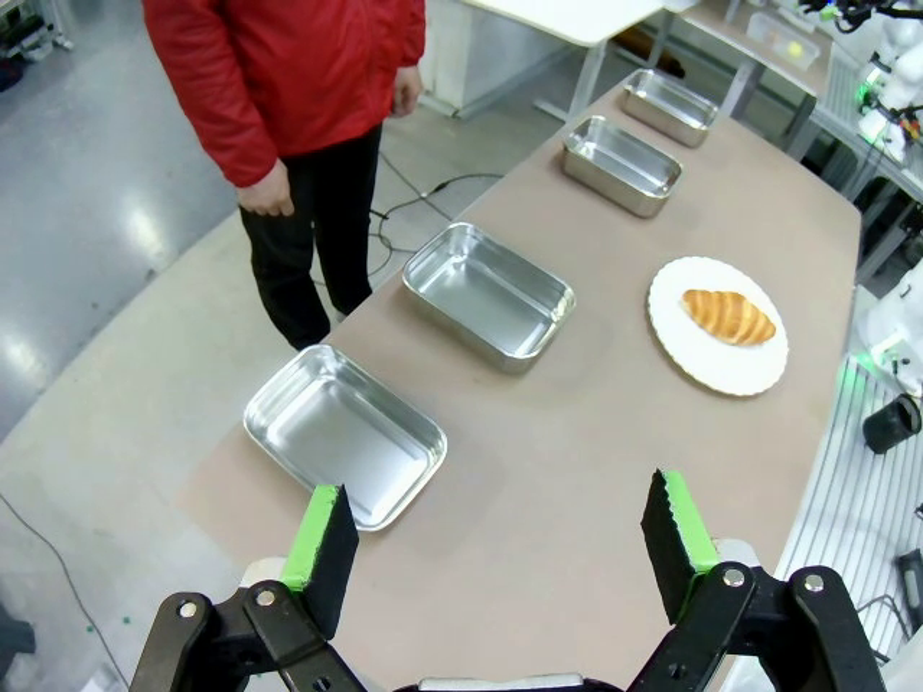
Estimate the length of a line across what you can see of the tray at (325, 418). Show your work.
Actual size ~ 12.8 cm
Edge pixels: (305, 484), (382, 385)
Size in pixels = sqrt((382 - 305)**2 + (484 - 385)**2) = 125 px
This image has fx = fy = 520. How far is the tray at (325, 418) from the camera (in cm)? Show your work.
Distance = focal length * actual size / size in pixels = 520 * 12.8 / 125 = 53.2 cm
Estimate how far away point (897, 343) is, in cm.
80.2
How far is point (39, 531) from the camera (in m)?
1.182
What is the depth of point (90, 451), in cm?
133.9
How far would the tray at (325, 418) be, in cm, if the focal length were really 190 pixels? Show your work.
Distance = focal length * actual size / size in pixels = 190 * 12.8 / 125 = 19.5 cm
